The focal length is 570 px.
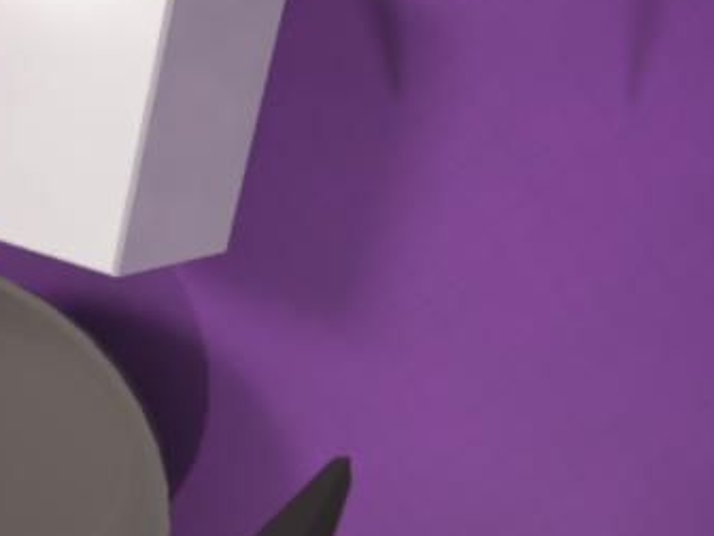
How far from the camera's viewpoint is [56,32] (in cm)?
13.5

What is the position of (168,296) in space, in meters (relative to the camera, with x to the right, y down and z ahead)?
(-0.056, 0.009, 0.196)

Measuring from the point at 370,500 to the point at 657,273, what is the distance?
0.117 metres

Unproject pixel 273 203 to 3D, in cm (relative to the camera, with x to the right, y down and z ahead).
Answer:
(-2.3, -1.9, 18.3)

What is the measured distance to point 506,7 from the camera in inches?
6.16

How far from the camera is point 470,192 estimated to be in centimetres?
16.6

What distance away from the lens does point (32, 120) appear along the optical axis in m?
0.139

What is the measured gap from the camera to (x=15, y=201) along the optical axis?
143 mm

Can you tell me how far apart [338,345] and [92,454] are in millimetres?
88

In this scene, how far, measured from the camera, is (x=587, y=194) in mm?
157

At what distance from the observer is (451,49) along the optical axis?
0.532 feet

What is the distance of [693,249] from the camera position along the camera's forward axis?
151 millimetres
